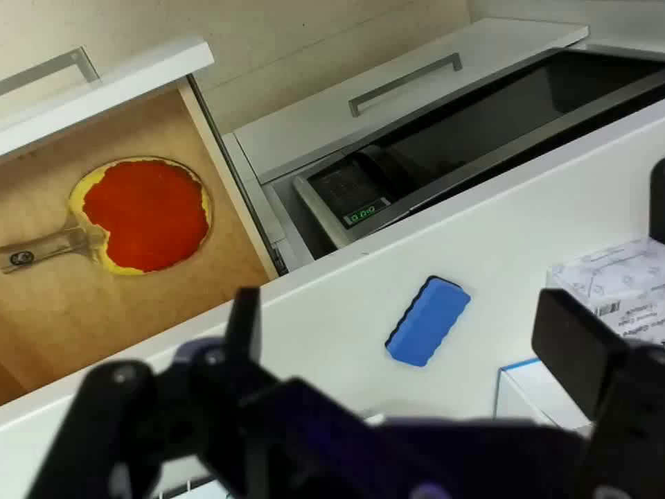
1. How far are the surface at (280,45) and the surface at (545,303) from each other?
Roughly 51.5 inches.
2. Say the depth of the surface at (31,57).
Roughly 45.4 inches.
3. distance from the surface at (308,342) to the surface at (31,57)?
Roughly 41.4 inches.
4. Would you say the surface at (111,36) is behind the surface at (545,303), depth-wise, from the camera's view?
Yes.
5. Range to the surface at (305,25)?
Roughly 52.2 inches.
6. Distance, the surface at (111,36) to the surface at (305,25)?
Roughly 18.9 inches.
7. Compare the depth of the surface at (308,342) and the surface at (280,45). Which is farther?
The surface at (280,45).
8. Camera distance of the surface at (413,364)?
Roughly 23.8 inches.
